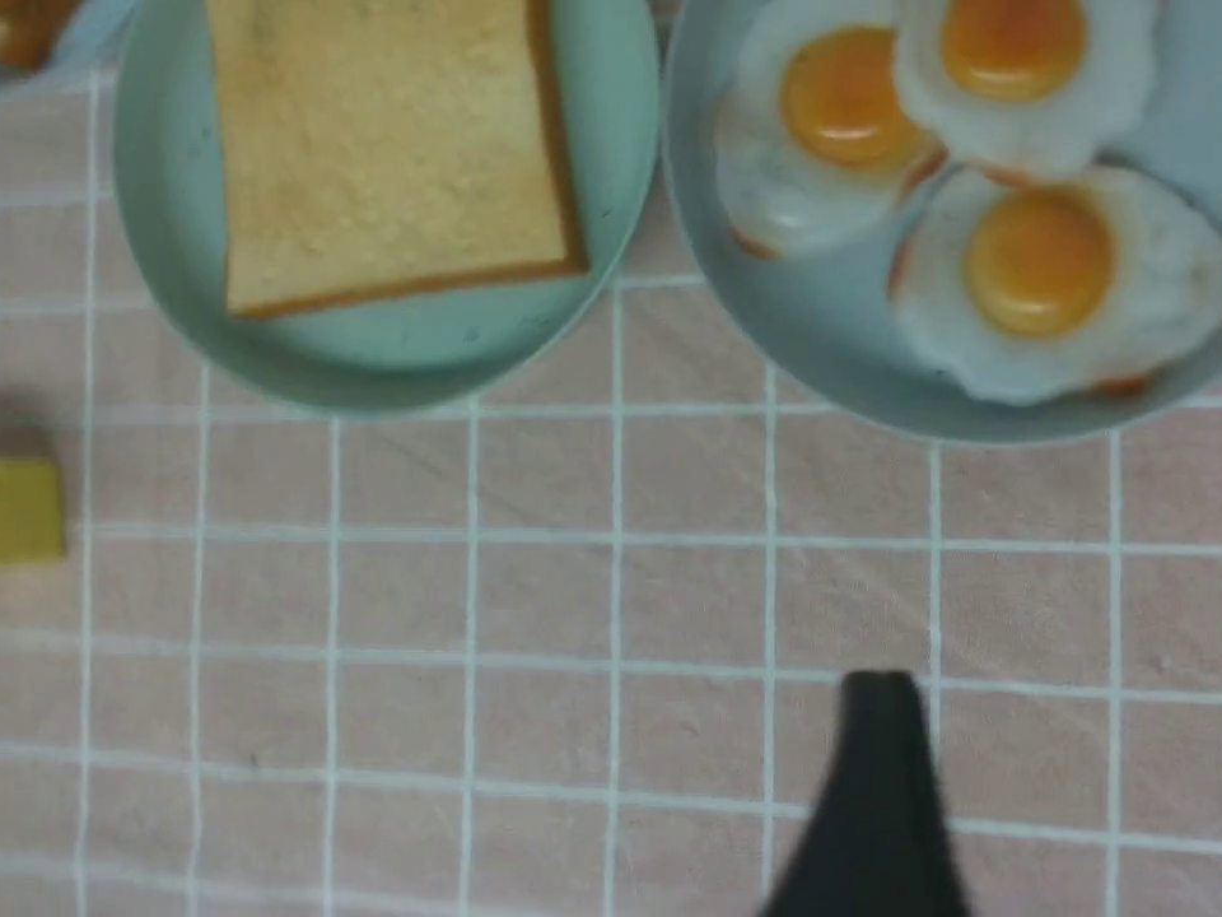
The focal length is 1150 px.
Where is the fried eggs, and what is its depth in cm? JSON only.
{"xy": [1036, 260], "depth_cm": 31.0}
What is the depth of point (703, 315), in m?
0.347
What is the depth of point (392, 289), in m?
0.355
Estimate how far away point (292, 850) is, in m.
0.379
